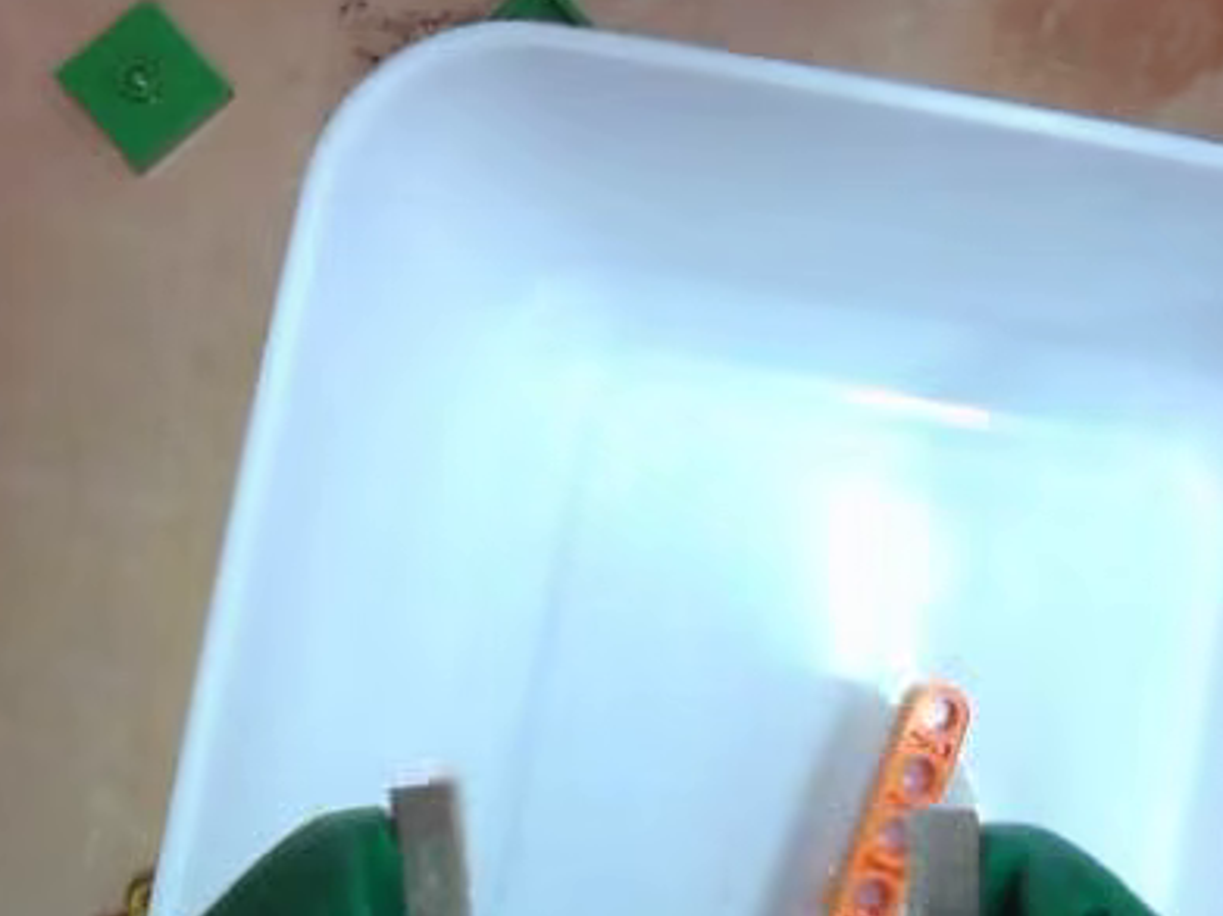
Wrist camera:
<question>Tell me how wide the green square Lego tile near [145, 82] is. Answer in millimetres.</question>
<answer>approx. 29 mm</answer>
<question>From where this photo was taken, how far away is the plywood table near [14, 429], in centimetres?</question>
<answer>approx. 25.6 cm</answer>
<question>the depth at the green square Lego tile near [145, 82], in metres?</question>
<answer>approx. 0.259 m</answer>
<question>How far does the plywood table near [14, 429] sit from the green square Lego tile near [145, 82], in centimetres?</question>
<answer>approx. 8.8 cm</answer>
